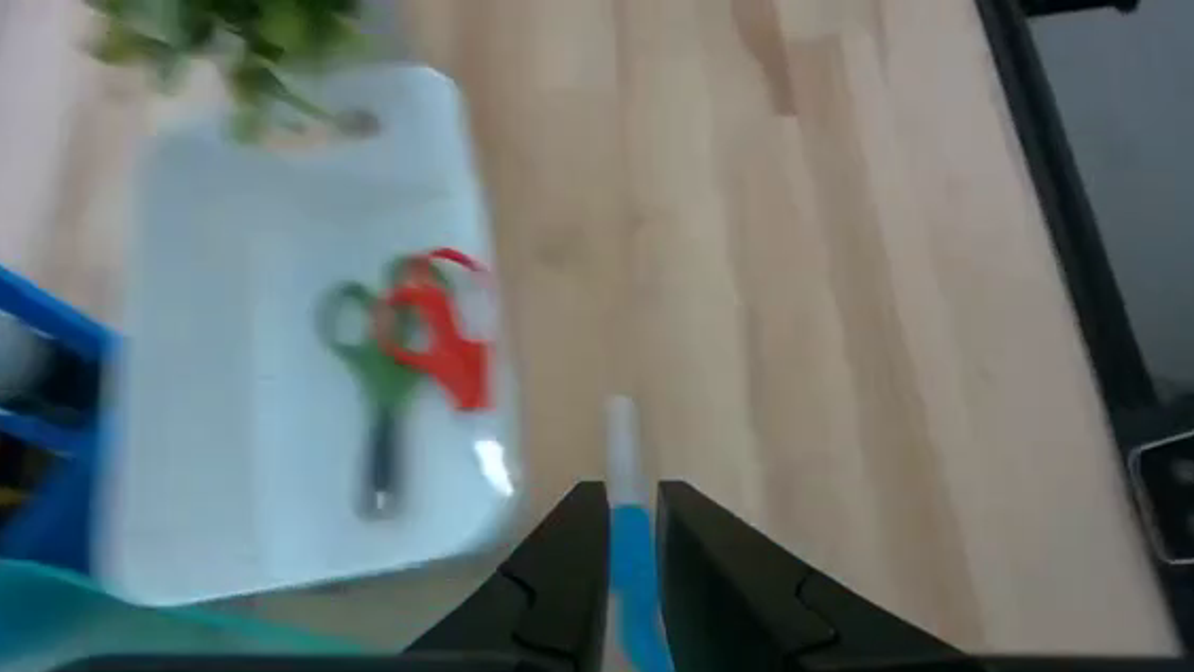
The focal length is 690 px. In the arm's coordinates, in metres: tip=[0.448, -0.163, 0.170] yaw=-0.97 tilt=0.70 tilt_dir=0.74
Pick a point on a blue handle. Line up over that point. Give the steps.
Blue handle: at (626, 539)
Where the gripper would land: (649, 583)
Offset right in the picture: about -0.010 m
Offset up in the picture: about 0.018 m
Picture right, in the arm's axes = (cos(yaw), sin(yaw)) = (cos(-0.97), sin(-0.97)) = (0.565, -0.825)
Picture up, in the arm's axes = (-sin(yaw), cos(yaw)) = (0.825, 0.565)
Move = offset right * picture right + offset up * picture up = -0.010 * (0.565, -0.825) + 0.018 * (0.825, 0.565) = (0.009, 0.018) m
Goal = tip + move = (0.448, -0.163) + (0.009, 0.018) = (0.457, -0.145) m
Length of the move = sqrt(0.009^2 + 0.018^2) = 0.02012 m
Lined up before the move (within 0.02 m)? 0.02012 >= 0.02, so no
